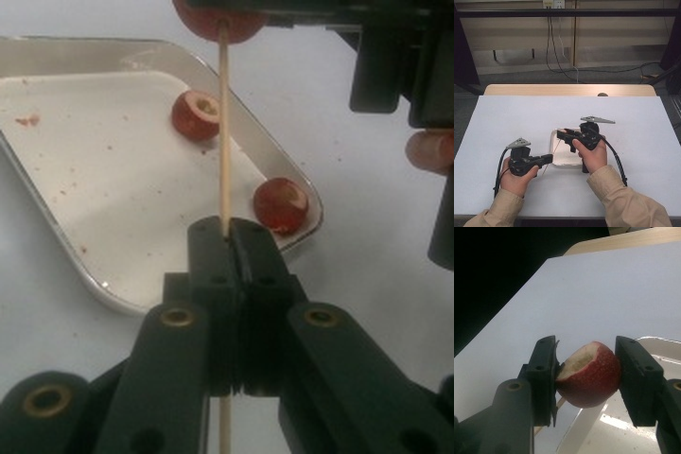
1. I want to know how far point (27, 63) is from the camera.
The camera sees point (27, 63) at a depth of 19.1cm.
2. Could you estimate how far the tray seen at (74, 254) is from the camera?
The tray seen at (74, 254) has a depth from the camera of 13.6cm.
3. How far is point (392, 135) from where the picture was taken?
The depth at point (392, 135) is 41.1cm.
